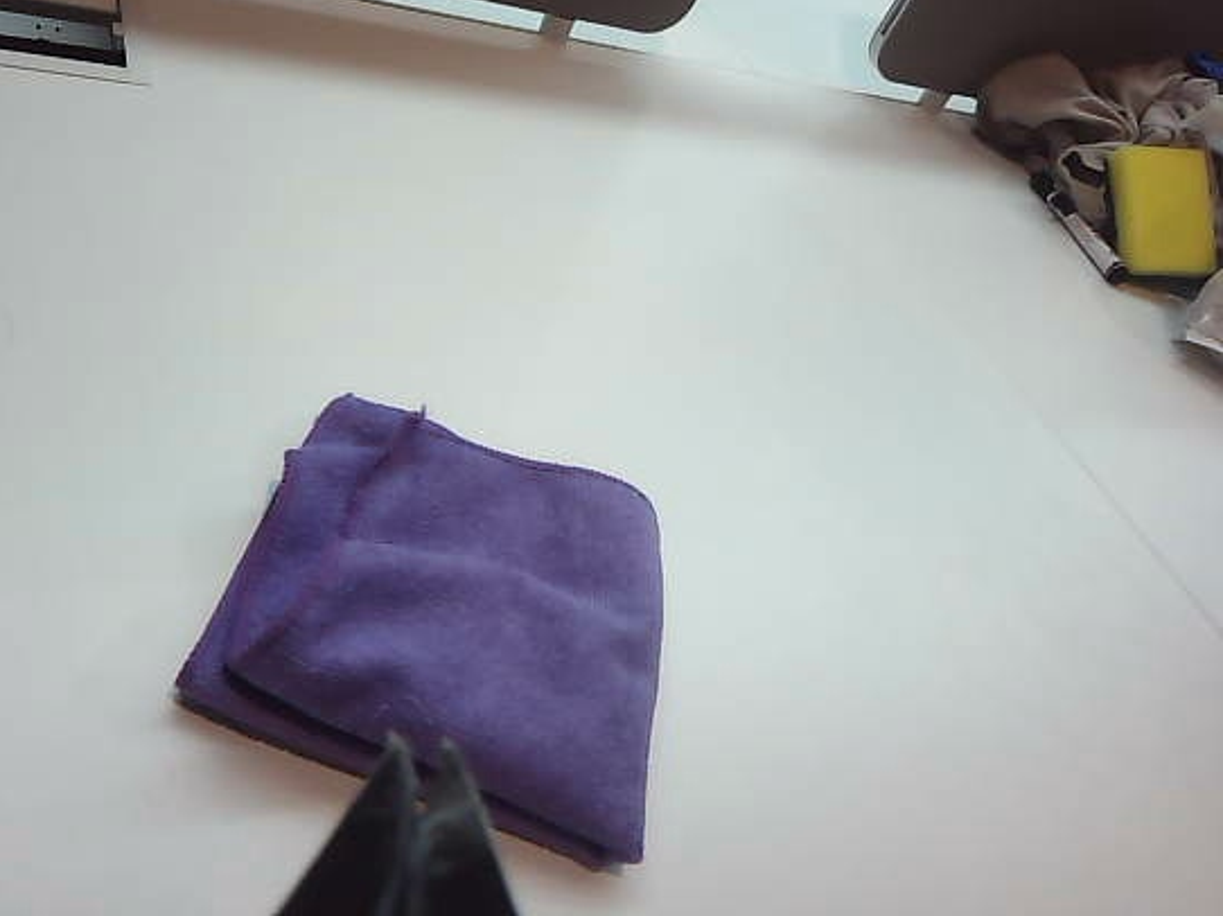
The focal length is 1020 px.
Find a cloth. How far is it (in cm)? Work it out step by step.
Location: (434, 587)
Edges: (254, 537), (656, 693)
Apparent size = sqrt((656 - 254)**2 + (693 - 537)**2) = 431 px
Real size ~ 14.9 cm
Distance = focal length * real size / apparent size = 1020 * 14.9 / 431 = 35.3 cm
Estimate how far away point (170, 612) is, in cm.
34.4
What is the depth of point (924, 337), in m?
0.65
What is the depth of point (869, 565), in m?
0.48
